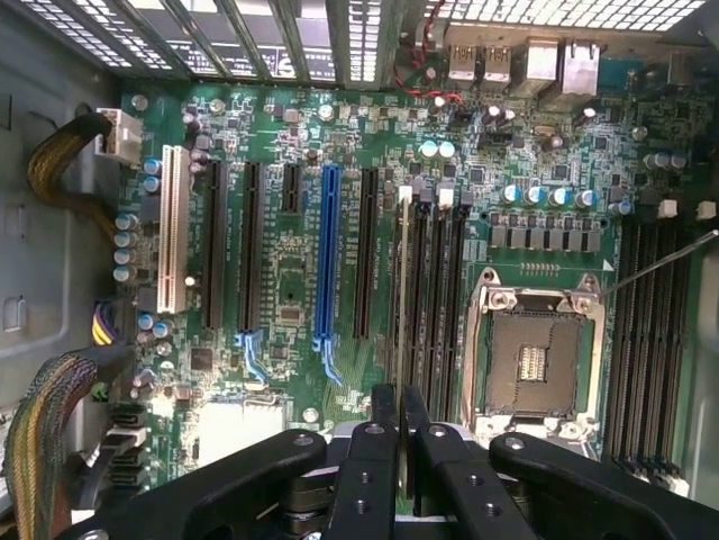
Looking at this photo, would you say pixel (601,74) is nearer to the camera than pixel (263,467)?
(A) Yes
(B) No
B

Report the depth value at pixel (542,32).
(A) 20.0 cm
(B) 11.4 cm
A

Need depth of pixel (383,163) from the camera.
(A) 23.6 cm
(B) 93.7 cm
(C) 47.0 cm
A

